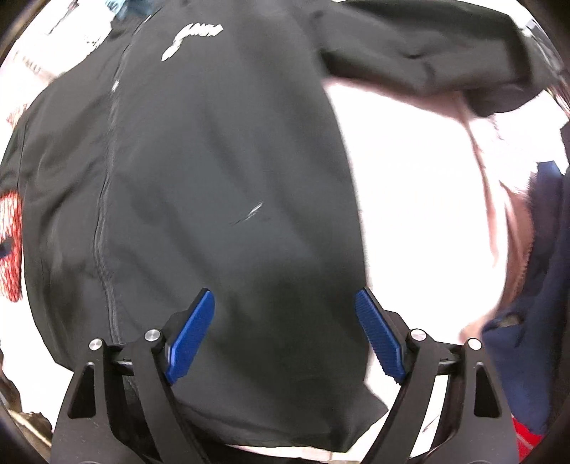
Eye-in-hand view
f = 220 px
- Please report the distance between the lens and the spot at pixel (262, 283).
- 19.9 centimetres
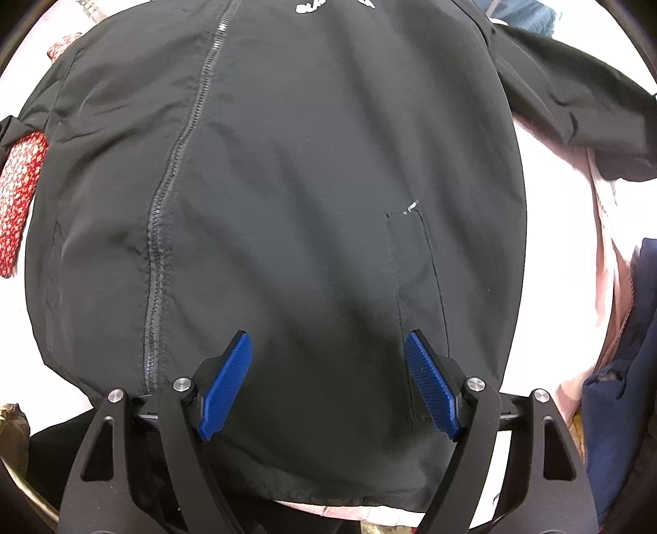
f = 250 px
- Please report the distance between the lens and the spot at pixel (191, 147).
- 21.2 centimetres
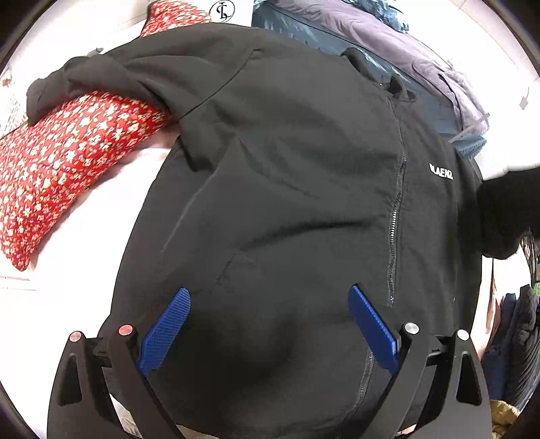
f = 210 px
- Please report the distance between the lens and the spot at pixel (313, 398).
- 17.4 centimetres
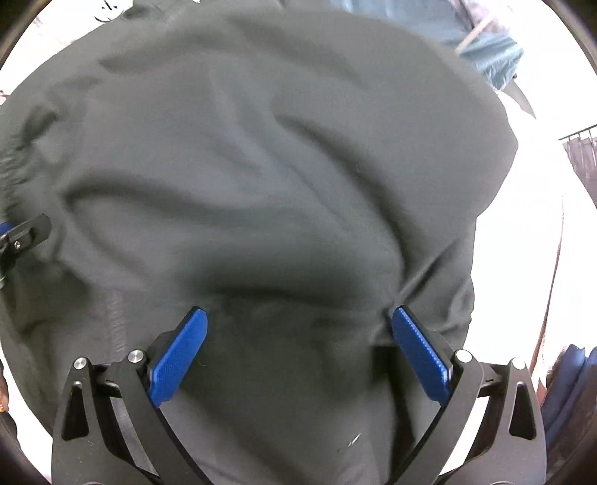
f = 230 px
- Please report the distance between the lens and the spot at pixel (318, 435).
- 11.4 centimetres
